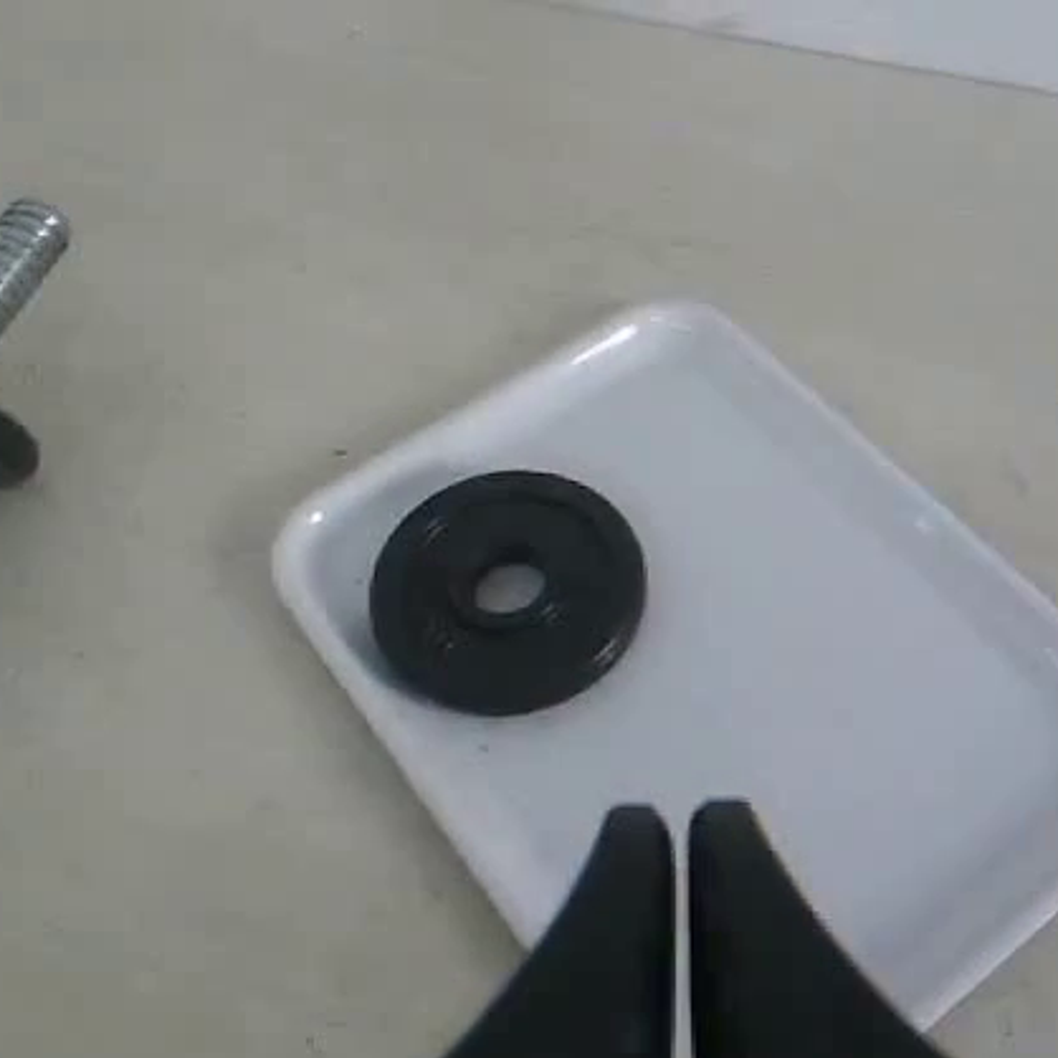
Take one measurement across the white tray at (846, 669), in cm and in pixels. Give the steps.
Physical size ≈ 26.1 cm
Edge pixels: (469, 409), (980, 977)
Size in pixels = √((980 - 469)² + (977 - 409)²) = 764 px
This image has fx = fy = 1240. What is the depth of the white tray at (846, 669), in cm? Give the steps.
Depth = focal length × physical size / size in pixels = 1240 × 26.1 / 764 = 42.4 cm
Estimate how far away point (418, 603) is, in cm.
40.8
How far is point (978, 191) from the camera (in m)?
0.530
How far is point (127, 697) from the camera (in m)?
0.412
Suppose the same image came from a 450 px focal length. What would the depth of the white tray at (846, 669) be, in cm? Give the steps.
Depth = focal length × physical size / size in pixels = 450 × 26.1 / 764 = 15.4 cm
